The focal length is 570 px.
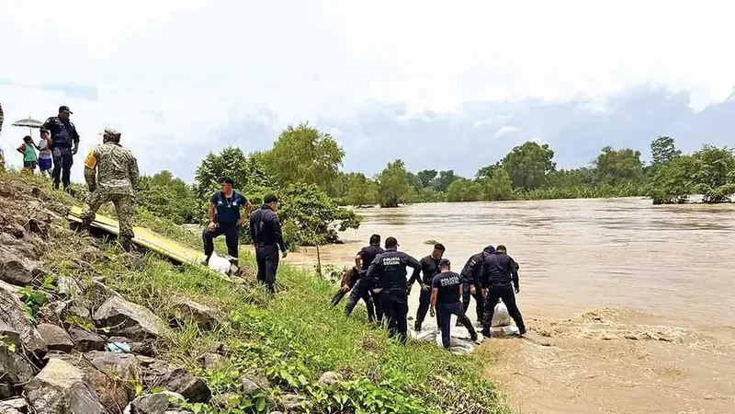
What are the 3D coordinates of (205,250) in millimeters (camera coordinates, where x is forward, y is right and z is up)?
(8914, -2548, -686)

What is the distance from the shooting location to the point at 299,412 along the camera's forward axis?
15.1ft

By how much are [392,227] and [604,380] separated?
102 ft

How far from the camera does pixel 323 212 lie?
85.8 feet

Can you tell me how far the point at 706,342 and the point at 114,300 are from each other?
9.59 meters

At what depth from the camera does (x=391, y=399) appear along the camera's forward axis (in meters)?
5.03

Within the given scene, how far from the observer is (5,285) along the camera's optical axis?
4598mm

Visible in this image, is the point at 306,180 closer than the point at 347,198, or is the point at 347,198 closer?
the point at 306,180

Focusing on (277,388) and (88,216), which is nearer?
(277,388)

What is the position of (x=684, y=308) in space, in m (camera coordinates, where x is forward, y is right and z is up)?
(12.65, 7.06, -2.26)

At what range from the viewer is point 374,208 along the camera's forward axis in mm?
78875

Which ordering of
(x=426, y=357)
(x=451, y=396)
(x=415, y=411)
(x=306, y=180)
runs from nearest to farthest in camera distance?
1. (x=415, y=411)
2. (x=451, y=396)
3. (x=426, y=357)
4. (x=306, y=180)

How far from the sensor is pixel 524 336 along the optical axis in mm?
9914

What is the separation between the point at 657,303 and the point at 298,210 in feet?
49.3

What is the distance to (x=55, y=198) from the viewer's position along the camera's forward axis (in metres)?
9.35

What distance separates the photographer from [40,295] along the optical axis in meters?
4.73

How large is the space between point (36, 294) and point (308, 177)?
35.0 metres

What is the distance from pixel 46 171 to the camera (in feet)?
37.5

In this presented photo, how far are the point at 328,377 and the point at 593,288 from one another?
1189cm

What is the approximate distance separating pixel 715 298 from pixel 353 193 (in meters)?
66.0

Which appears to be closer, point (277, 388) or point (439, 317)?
point (277, 388)

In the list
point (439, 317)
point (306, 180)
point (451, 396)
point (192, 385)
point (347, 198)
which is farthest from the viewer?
point (347, 198)

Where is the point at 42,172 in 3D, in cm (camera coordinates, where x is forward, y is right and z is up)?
(1118, -640, 68)
